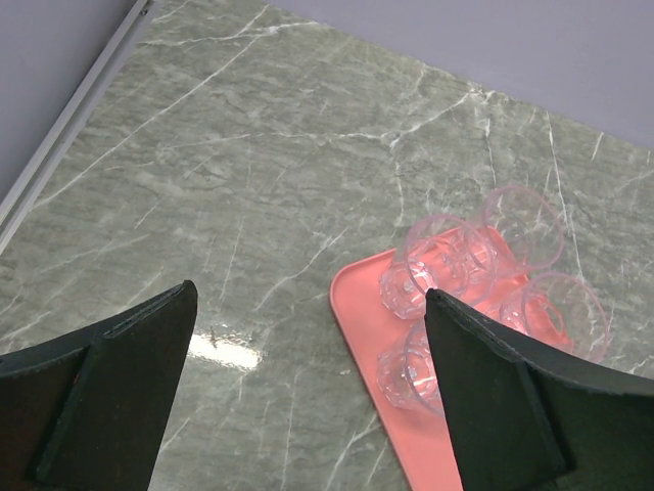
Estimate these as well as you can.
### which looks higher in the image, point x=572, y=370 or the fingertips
the fingertips

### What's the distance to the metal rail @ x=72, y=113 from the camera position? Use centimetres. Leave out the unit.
42.8

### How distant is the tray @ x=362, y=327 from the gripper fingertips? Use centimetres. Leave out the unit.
25.0

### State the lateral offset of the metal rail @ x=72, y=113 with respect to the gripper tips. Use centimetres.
left 27.3

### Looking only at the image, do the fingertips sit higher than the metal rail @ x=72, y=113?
no

